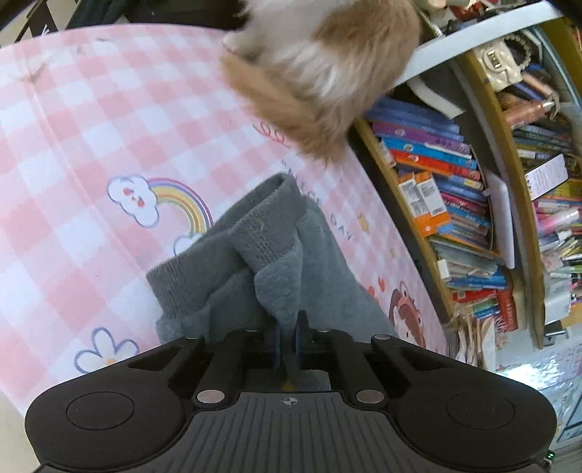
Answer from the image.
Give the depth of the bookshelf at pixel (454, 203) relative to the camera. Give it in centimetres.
57.0 cm

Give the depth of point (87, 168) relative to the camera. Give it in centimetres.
13.0 cm

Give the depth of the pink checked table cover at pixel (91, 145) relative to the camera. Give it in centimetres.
13.3 cm

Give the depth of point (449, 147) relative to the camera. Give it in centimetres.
51.1 cm

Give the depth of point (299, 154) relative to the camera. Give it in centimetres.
33.9 cm

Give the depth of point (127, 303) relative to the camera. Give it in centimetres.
13.2 cm

